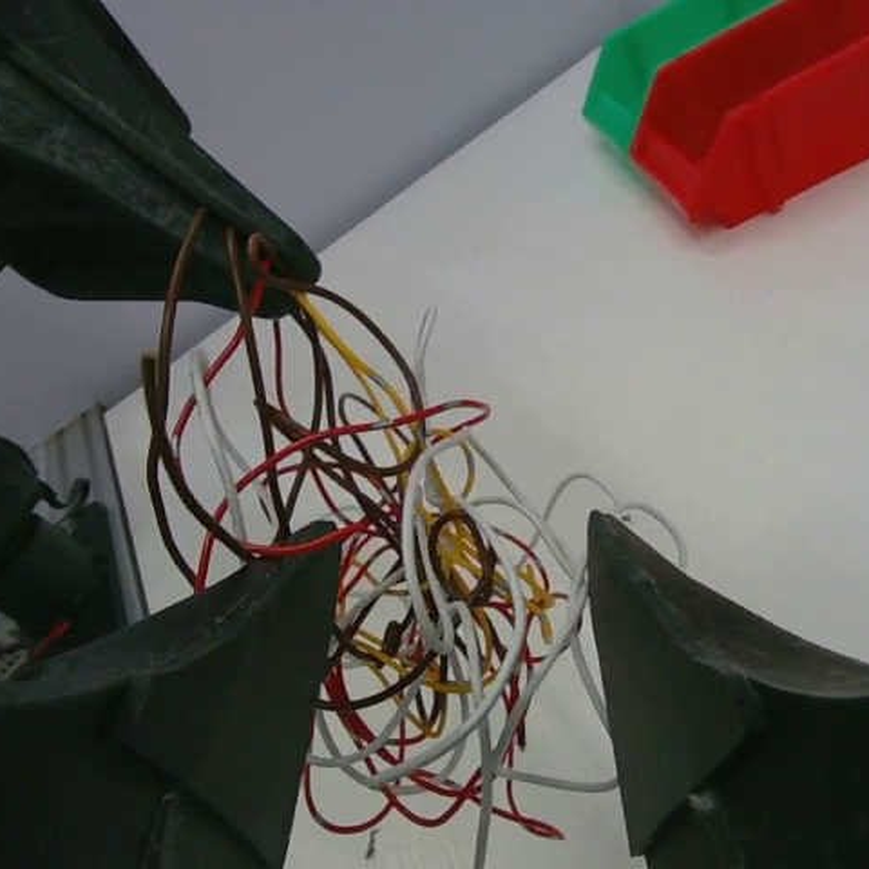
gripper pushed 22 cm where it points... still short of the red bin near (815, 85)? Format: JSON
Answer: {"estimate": true}
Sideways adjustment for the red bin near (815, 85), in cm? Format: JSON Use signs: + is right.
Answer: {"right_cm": 20}
